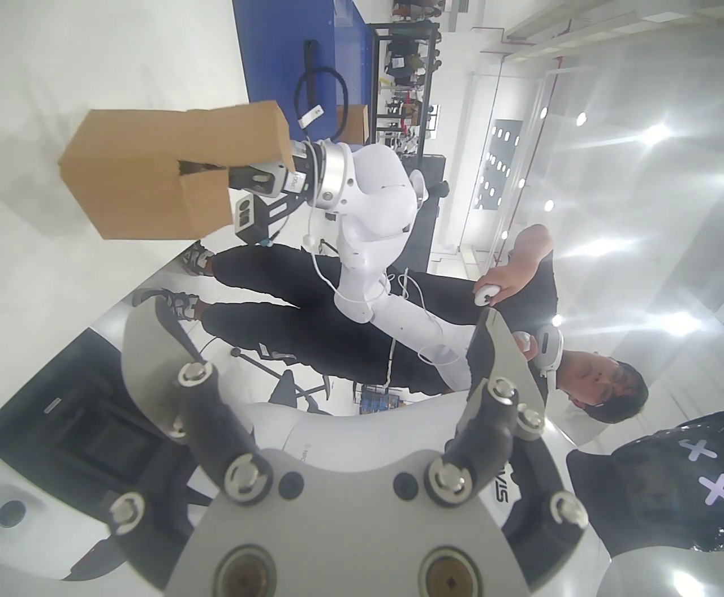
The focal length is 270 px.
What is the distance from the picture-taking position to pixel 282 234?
238.1 cm

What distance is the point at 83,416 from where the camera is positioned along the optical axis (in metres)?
0.616

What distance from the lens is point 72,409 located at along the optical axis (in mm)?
599

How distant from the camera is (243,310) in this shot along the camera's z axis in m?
0.996

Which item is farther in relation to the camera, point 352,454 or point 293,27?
point 293,27

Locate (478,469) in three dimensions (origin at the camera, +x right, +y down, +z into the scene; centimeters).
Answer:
(2.9, 3.9, 6.1)

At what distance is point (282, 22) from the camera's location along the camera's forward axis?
546mm

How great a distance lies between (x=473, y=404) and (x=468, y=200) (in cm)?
773.0

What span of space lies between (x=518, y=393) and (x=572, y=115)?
7273 mm

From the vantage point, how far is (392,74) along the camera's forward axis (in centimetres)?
452.4

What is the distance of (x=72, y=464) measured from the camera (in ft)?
1.806

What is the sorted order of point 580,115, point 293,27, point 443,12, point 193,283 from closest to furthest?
1. point 293,27
2. point 193,283
3. point 580,115
4. point 443,12

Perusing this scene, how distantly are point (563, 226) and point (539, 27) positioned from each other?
13.738 ft

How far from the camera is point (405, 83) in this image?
4.516m

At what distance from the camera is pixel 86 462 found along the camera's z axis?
0.582m

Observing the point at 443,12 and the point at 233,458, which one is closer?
the point at 233,458

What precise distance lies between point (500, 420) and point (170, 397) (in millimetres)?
91

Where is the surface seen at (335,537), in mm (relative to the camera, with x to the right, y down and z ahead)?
(-3, 47, 51)

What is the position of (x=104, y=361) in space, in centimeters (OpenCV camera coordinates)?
(-63.4, 16.2, 66.4)

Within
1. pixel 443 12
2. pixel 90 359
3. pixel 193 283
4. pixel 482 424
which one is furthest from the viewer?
pixel 443 12

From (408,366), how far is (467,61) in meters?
7.585

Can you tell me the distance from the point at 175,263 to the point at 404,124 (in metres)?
4.854

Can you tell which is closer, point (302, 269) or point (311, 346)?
point (311, 346)
